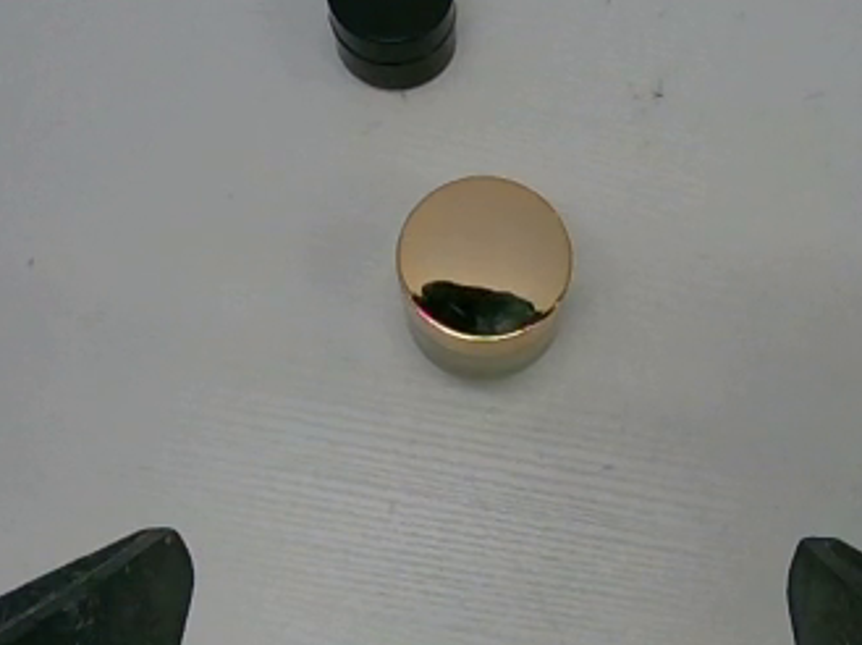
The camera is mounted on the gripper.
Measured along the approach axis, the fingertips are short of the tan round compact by 16.5 cm.
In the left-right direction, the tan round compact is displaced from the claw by 0.9 cm left.
